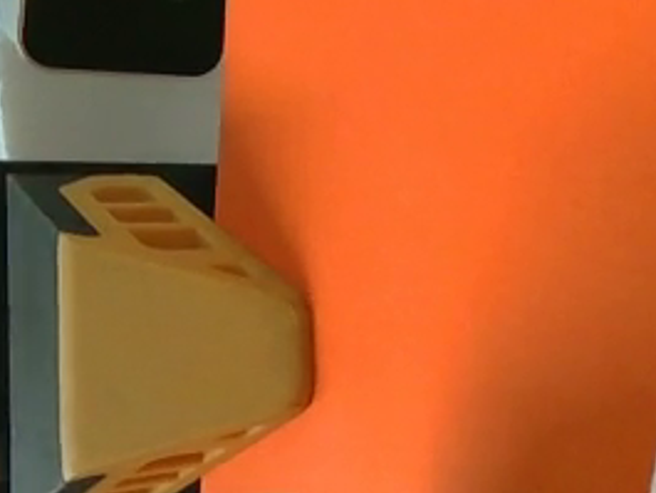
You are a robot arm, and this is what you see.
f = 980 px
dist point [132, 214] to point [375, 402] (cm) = 6.2
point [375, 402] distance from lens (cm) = 11.3
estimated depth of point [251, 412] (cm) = 13.1
